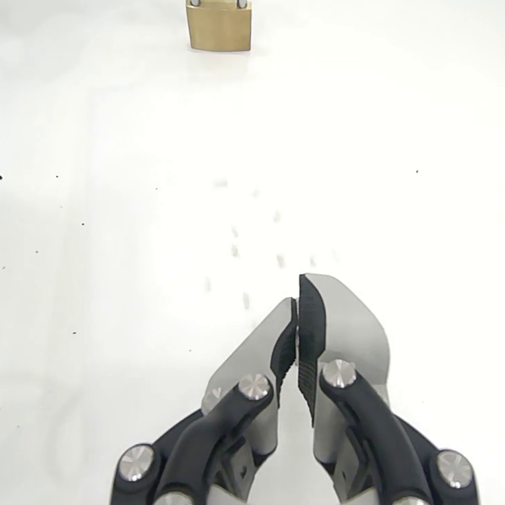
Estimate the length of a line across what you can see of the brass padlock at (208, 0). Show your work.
Real size ~ 4.1 cm
Edges: (186, 0), (247, 0)
Size in pixels = 247 - 186 = 61 px
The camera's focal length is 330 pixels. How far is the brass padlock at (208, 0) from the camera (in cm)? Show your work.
Depth = focal length * real size / size in pixels = 330 * 4.1 / 61 = 22.2 cm
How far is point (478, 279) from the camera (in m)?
0.227
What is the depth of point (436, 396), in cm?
20.3
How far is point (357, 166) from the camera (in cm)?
23.7
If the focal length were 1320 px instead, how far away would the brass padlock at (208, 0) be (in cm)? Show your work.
Depth = focal length * real size / size in pixels = 1320 * 4.1 / 61 = 88.7 cm
